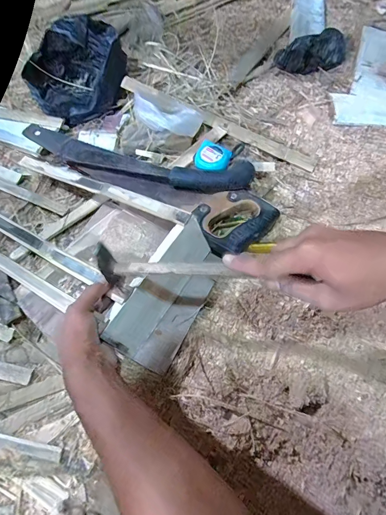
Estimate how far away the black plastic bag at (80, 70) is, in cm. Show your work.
Edge pixels: (75, 15), (75, 126)
Physical span ≈ 21.9 cm
Span in pixels = 126 - 15 = 111 px
Focal length ≈ 330 px
Depth = focal length * physical span / span in pixels = 330 * 21.9 / 111 = 65.1 cm
